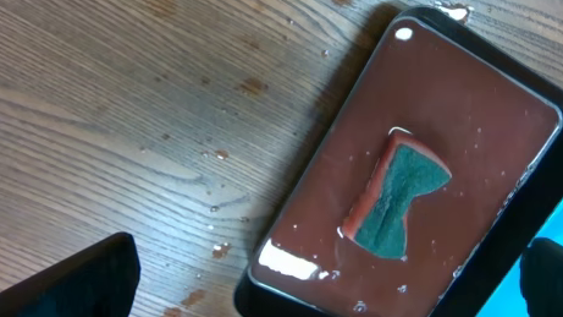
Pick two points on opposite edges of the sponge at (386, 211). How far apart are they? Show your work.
Real span: about 9.8 cm
Opposite edges: (365, 247), (426, 147)
Span in the image = sqrt((426 - 365)^2 + (247 - 147)^2) = 117 px
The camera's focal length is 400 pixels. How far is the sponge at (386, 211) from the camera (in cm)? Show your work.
Distance from the camera = focal length * real span / span in the image = 400 * 9.8 / 117 = 33.5 cm
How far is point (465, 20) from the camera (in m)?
0.30
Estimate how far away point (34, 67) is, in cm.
28.3
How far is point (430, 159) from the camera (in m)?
0.32
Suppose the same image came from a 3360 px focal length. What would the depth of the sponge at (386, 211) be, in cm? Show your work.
Distance from the camera = focal length * real span / span in the image = 3360 * 9.8 / 117 = 281.4 cm
